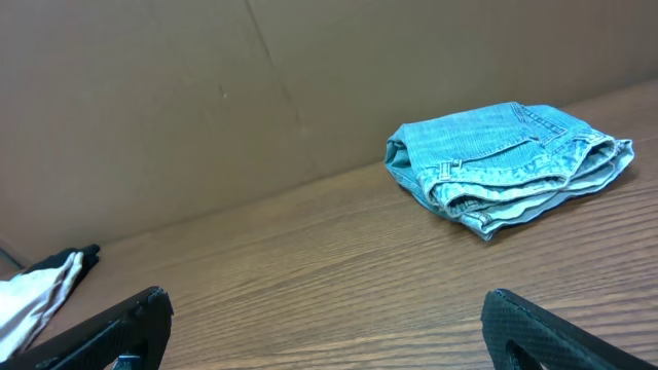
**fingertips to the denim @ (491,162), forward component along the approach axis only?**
31.2 cm.

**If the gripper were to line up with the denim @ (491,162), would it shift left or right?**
Right.

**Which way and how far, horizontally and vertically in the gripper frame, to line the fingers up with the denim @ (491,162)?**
Right 20.2 cm and down 7.5 cm.

